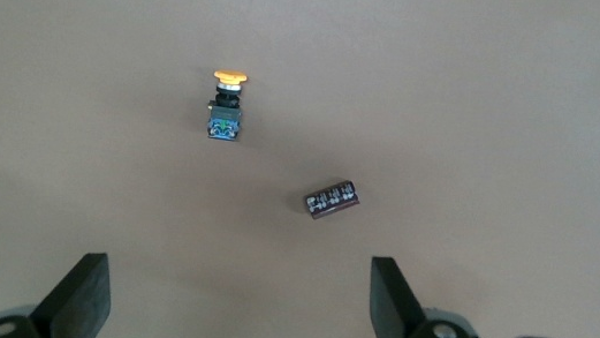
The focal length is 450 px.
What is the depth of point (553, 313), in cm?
58.6
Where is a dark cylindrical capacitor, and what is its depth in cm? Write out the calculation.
Location: (334, 200)
Edge pixels: (308, 208), (355, 190)
Span in pixels = sqrt((355 - 308)^2 + (208 - 190)^2) = 50 px
Physical span ≈ 6.2 cm
Distance from the camera = focal length * physical span / span in pixels = 450 * 6.2 / 50 = 55.8 cm
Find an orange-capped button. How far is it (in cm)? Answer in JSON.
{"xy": [226, 109], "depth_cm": 52.4}
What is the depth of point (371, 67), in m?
0.543
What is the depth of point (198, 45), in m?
0.541
